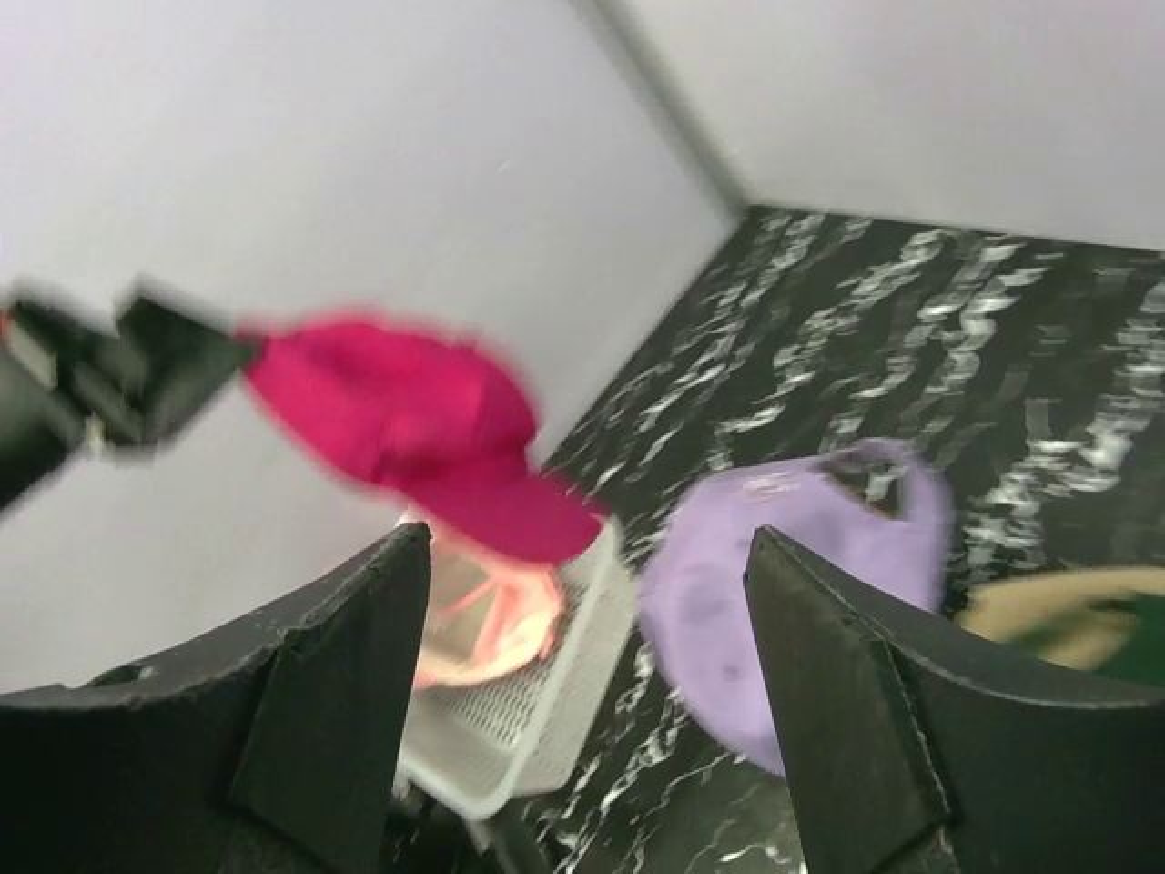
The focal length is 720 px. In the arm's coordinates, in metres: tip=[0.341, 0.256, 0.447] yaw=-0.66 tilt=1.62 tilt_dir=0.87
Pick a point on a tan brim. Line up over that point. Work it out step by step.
Tan brim: pixel (1013, 609)
Spot straight below the gripper: below the picture
Gap right in the picture ≈ 0.064 m
Gap up in the picture ≈ 0.065 m
Picture right, in the arm's axes = (cos(yaw), sin(yaw)) = (cos(-0.66), sin(-0.66)) = (0.790, -0.613)
Picture up, in the arm's axes = (-sin(yaw), cos(yaw)) = (0.613, 0.790)
Move = gap right × picture right + gap up × picture up = 0.064 × (0.790, -0.613) + 0.065 × (0.613, 0.790) = (0.090, 0.012) m
Goal = tip + move = (0.341, 0.256) + (0.090, 0.012) = (0.431, 0.268) m
Distance to move = √(0.090² + 0.012²) = 0.091 m
Lined up before moving (within 0.02 m)? 0.091 ≥ 0.02, so no
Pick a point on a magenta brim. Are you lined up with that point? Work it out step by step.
Magenta brim: pixel (528, 519)
Spot straight below the gripper: below the picture
Gap right in the picture ≈ -0.179 m
Gap up in the picture ≈ 0.201 m
Picture right, in the arm's axes = (cos(yaw), sin(yaw)) = (cos(-0.66), sin(-0.66)) = (0.790, -0.613)
Picture up, in the arm's axes = (-sin(yaw), cos(yaw)) = (0.613, 0.790)
Move = gap right × picture right + gap up × picture up = -0.179 × (0.790, -0.613) + 0.201 × (0.613, 0.790) = (-0.018, 0.269) m
Goal = tip + move = (0.341, 0.256) + (-0.018, 0.269) = (0.323, 0.525) m
Distance to move = √((-0.018)² + 0.269²) = 0.270 m
Lined up (within 0.02 m)? 0.270 ≥ 0.02, so no
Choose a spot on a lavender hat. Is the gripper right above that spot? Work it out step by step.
Lavender hat: pixel (860, 527)
Spot straight below the gripper: below the picture
Gap right in the picture ≈ 0.017 m
Gap up in the picture ≈ 0.120 m
Picture right, in the arm's axes = (cos(yaw), sin(yaw)) = (cos(-0.66), sin(-0.66)) = (0.790, -0.613)
Picture up, in the arm's axes = (-sin(yaw), cos(yaw)) = (0.613, 0.790)
Move = gap right × picture right + gap up × picture up = 0.017 × (0.790, -0.613) + 0.120 × (0.613, 0.790) = (0.087, 0.084) m
Goal = tip + move = (0.341, 0.256) + (0.087, 0.084) = (0.428, 0.340) m
Distance to move = √(0.087² + 0.084²) = 0.121 m
Lined up (within 0.02 m)? 0.121 ≥ 0.02, so no
